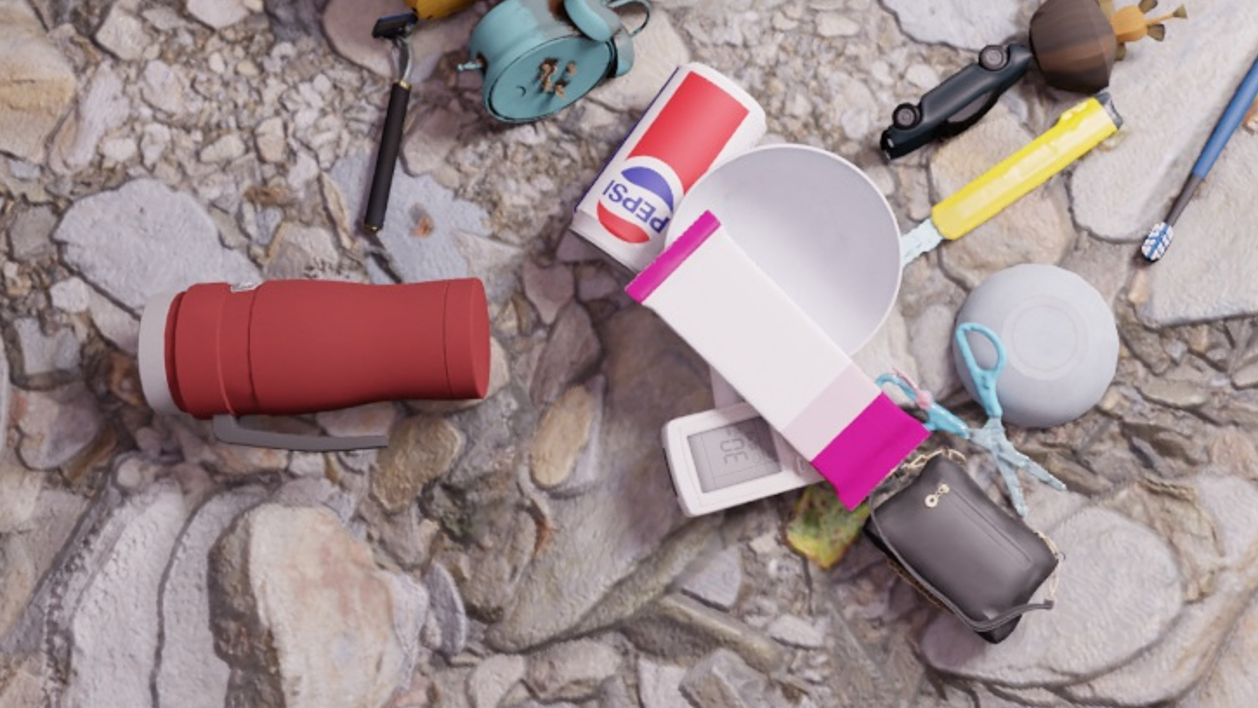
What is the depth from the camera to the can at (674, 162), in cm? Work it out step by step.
Edges: (733, 82), (606, 255)
True size across the line of sight ~ 13.6 cm
Size in the image = sqrt((733 - 606)**2 + (255 - 82)**2) = 215 px
Focal length ~ 1590 px
Depth = focal length * true size / size in the image = 1590 * 13.6 / 215 = 100.6 cm
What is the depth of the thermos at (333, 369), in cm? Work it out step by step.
Edges: (138, 366), (491, 364)
True size across the line of sight ~ 21.7 cm
Size in the image = sqrt((491 - 138)**2 + (366 - 364)**2) = 353 px
Depth = focal length * true size / size in the image = 1590 * 21.7 / 353 = 97.7 cm
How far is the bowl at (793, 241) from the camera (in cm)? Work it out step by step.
Edges: (694, 185), (892, 309)
True size across the line of sight ~ 14.5 cm
Size in the image = sqrt((892 - 694)**2 + (309 - 185)**2) = 234 px
Depth = focal length * true size / size in the image = 1590 * 14.5 / 234 = 98.5 cm
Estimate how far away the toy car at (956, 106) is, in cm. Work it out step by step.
Edges: (881, 152), (1031, 50)
True size across the line of sight ~ 11.7 cm
Size in the image = sqrt((1031 - 881)**2 + (152 - 50)**2) = 181 px
Depth = focal length * true size / size in the image = 1590 * 11.7 / 181 = 102.8 cm
